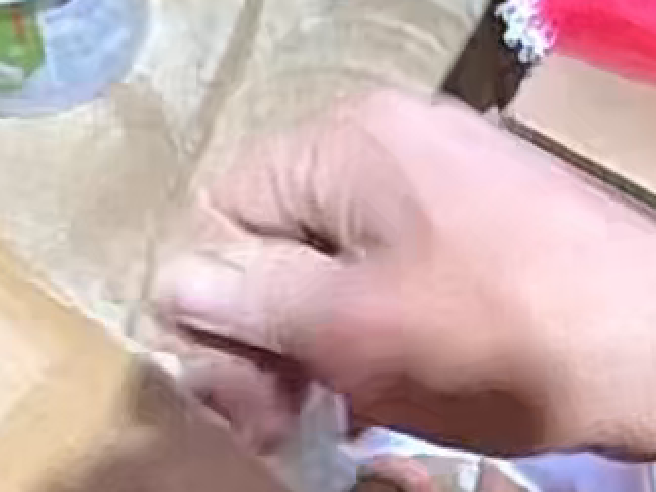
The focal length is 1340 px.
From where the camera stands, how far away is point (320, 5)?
107.1cm

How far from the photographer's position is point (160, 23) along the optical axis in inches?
41.85

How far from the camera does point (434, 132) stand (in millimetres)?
287

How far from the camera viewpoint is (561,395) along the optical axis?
10.09 inches

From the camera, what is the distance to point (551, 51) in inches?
25.78

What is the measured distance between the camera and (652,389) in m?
0.25

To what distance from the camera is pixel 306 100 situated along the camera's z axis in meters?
1.03

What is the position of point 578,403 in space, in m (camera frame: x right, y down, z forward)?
(0.048, 0.030, 0.256)

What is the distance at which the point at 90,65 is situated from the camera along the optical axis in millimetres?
971

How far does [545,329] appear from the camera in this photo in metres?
0.26
